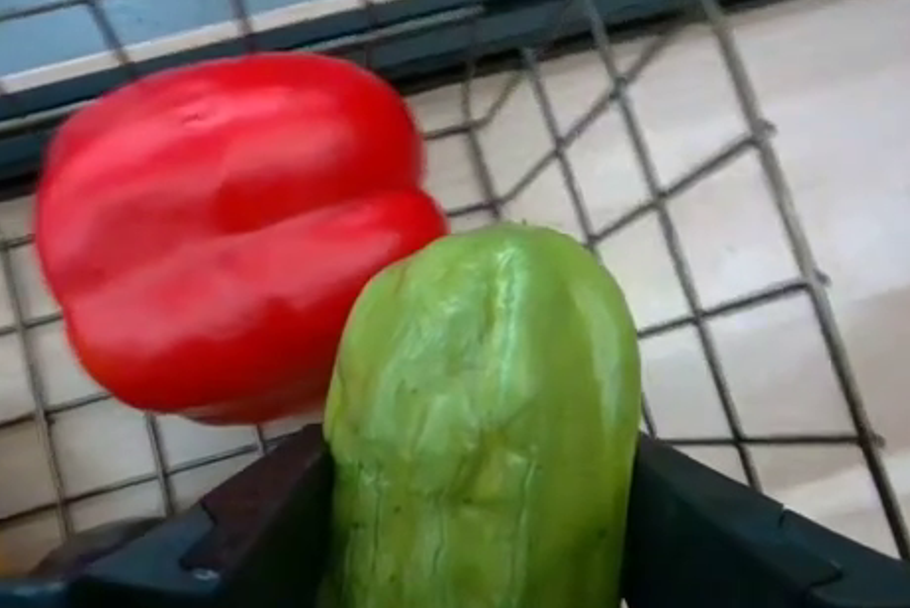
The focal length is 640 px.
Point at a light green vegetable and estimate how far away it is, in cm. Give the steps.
Pixel: (481, 403)
Opposite edges: (332, 453), (630, 474)
Apparent size = √((630 − 332)² + (474 − 453)²) = 299 px
Physical size ≈ 4.2 cm
Distance from the camera = focal length × physical size ÷ apparent size = 640 × 4.2 ÷ 299 = 9.0 cm
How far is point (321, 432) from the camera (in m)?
0.10
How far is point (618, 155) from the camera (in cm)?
21.4
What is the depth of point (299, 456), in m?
0.09
